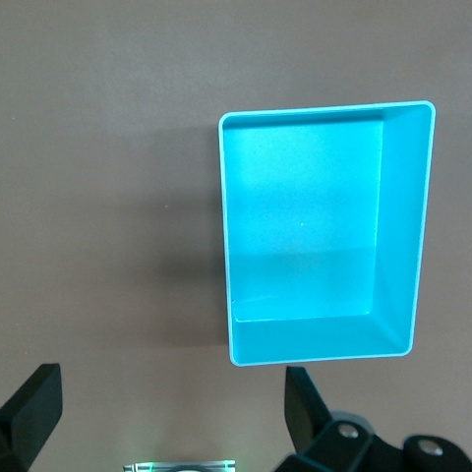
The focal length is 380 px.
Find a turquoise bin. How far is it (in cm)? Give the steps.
Position in the image: (324, 186)
Edges: (225, 238), (424, 228)
Span in the image = √((424 - 225)² + (238 - 228)²) = 199 px
Real span ≈ 25.5 cm
Distance from the camera = focal length × real span / span in the image = 380 × 25.5 / 199 = 48.7 cm
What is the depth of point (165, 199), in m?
0.543
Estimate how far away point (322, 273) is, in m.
0.573
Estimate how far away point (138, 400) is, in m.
0.635
